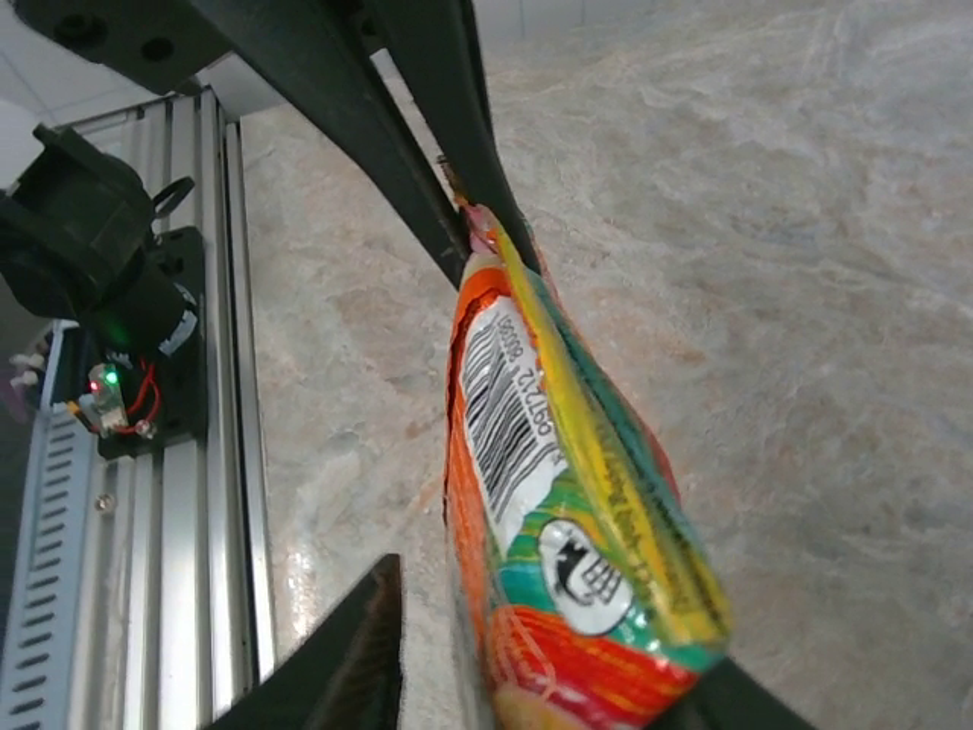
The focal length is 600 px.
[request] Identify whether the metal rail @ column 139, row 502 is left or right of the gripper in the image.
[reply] left
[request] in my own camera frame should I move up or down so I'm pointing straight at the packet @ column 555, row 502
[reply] up
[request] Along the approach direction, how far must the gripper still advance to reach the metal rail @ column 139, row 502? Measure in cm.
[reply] 22.1
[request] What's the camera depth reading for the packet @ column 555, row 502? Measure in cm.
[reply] 6.4
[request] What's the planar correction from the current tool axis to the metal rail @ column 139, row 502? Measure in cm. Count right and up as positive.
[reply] -22.6, -16.5
